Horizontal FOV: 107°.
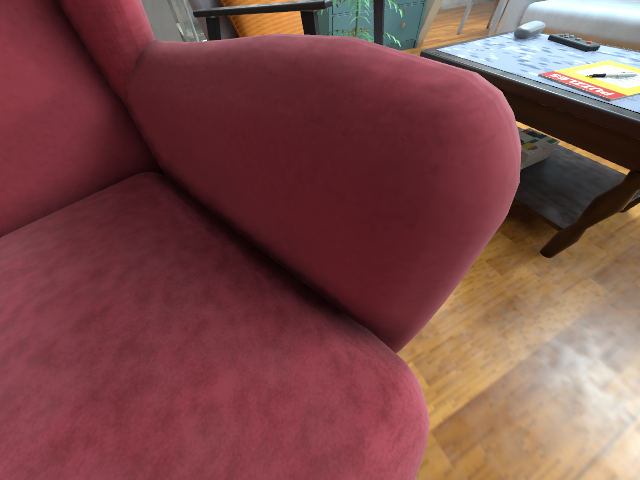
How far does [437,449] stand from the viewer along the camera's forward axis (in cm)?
52.8

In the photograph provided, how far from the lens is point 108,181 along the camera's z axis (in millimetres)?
452

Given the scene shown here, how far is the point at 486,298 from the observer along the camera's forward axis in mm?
744

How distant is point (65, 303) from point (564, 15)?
2.545 metres

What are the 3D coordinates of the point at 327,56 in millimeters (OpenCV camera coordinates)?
(5, -134, 172)

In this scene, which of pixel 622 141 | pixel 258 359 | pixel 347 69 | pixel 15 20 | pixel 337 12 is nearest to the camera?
pixel 347 69

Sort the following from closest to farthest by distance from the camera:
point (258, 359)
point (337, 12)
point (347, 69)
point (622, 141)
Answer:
point (347, 69), point (258, 359), point (622, 141), point (337, 12)

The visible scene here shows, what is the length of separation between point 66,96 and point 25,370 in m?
0.404

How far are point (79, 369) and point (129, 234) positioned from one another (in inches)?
7.19

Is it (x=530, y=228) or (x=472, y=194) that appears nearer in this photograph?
(x=472, y=194)

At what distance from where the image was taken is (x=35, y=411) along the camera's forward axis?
207mm

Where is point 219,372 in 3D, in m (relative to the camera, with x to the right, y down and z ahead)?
(-0.097, 0.128, 0.227)

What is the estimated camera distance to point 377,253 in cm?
19.2

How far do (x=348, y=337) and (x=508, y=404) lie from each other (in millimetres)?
608

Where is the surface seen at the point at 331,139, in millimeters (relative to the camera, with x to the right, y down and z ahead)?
(8, -73, 170)

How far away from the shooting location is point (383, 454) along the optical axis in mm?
197

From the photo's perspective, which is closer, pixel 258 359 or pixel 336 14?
pixel 258 359

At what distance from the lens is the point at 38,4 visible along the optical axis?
330 mm

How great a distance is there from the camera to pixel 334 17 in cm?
195.8

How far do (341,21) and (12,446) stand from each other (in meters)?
2.749

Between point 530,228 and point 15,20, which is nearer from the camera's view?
point 15,20

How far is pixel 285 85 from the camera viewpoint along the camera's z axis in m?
0.190

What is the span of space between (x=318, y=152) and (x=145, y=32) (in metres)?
0.409
